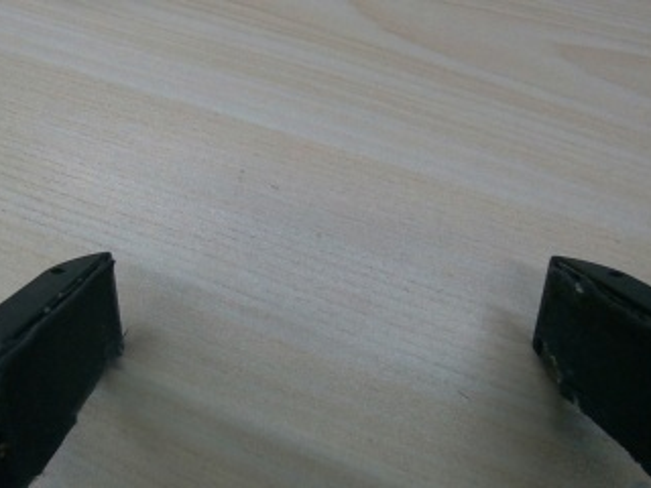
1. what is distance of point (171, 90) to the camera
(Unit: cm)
approximately 13.1 centimetres
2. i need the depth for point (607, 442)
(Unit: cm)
approximately 8.5 centimetres
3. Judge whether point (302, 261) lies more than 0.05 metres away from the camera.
yes
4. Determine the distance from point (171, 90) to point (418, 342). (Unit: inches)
approximately 4.0 inches
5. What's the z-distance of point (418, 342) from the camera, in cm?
approximately 10.2 centimetres
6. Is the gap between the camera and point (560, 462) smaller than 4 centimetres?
no
